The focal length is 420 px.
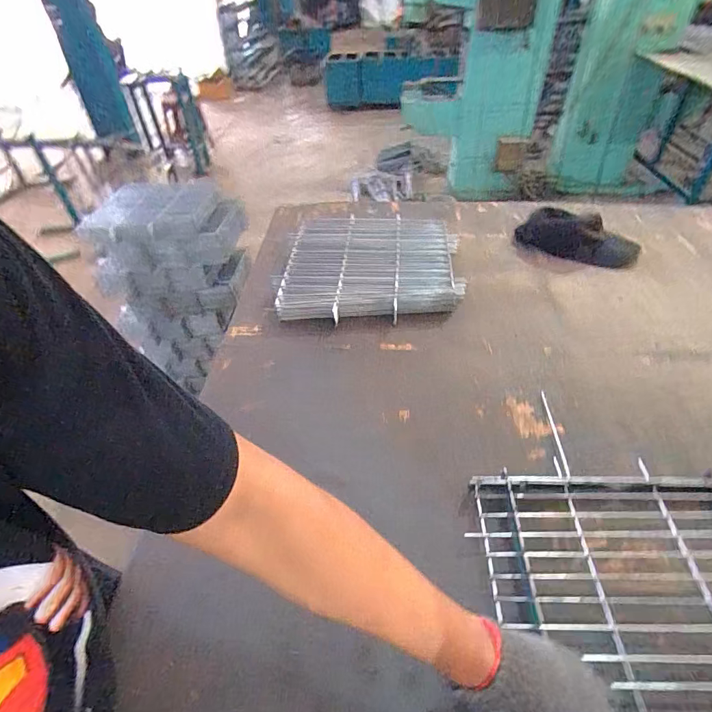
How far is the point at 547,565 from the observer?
1.547ft

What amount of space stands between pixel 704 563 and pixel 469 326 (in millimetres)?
479

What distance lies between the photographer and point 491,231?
104.0 cm

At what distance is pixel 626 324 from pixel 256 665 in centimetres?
81.1

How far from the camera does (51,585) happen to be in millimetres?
235

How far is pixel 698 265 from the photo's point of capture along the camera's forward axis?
0.915 metres

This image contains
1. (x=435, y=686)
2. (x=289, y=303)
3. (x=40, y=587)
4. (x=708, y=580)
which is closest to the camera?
(x=40, y=587)

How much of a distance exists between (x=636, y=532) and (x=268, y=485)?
469 millimetres

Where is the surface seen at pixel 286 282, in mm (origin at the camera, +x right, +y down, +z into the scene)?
(-146, -153, 887)

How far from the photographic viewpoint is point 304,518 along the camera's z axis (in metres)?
0.306

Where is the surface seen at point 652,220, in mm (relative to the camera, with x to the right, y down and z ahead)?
(775, -352, 1103)

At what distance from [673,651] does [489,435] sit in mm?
305

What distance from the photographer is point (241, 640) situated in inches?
17.29

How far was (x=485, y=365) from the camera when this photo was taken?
0.725 meters

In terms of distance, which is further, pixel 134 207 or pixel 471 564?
pixel 134 207

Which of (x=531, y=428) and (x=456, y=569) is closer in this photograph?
(x=456, y=569)

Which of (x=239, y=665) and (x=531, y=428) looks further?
(x=531, y=428)

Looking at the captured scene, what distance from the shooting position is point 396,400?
69.2 cm

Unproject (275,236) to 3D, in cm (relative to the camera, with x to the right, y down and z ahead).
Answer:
(-20.4, -30.0, 107.5)

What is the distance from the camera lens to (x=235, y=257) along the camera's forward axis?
4.507 ft

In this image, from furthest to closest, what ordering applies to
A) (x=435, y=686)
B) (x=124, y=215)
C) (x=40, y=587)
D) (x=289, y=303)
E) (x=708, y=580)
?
(x=124, y=215), (x=289, y=303), (x=708, y=580), (x=435, y=686), (x=40, y=587)

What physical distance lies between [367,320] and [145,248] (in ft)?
2.949

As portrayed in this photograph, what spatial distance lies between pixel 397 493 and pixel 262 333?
41.8 centimetres
